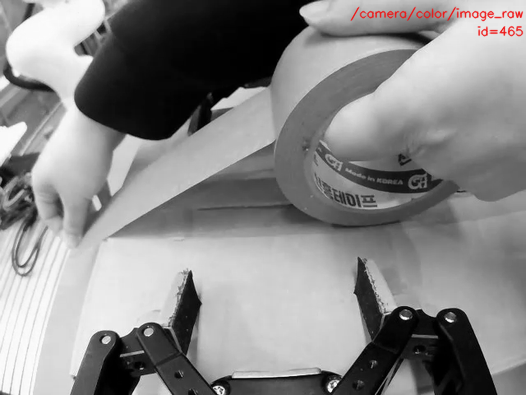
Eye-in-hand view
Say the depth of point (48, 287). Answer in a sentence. The camera is separated from point (48, 287) by 456 mm.
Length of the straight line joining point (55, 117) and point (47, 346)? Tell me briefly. Straight-line distance, point (55, 117) to point (47, 346): 3263 mm.
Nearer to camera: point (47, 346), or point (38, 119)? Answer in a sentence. Checking point (47, 346) against point (38, 119), the one with less depth is point (47, 346).
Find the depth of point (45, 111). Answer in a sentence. The camera sees point (45, 111) at a depth of 2605 mm.
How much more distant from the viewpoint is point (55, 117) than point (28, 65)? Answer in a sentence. Relative to point (28, 65), point (55, 117) is further back by 2193 mm.
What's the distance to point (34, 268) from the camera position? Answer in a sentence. The estimated depth of point (34, 268) from the camera is 487 mm.
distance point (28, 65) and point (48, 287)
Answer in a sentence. Between point (28, 65) and point (48, 287), the distance is 417 mm.
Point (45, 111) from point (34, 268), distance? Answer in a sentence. The real-world distance between point (45, 111) and point (34, 268) is approximately 3103 mm.
